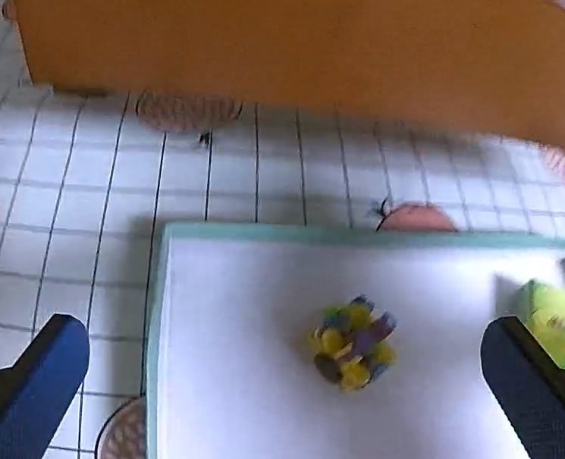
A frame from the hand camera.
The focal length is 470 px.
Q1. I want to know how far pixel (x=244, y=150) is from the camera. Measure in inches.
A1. 11.6 inches

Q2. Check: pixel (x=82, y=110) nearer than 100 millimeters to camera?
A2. No

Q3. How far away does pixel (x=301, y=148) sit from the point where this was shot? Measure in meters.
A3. 0.305 meters

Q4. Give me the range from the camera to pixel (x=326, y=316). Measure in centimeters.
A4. 23.6 centimeters

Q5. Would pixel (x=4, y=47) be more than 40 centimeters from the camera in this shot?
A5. No

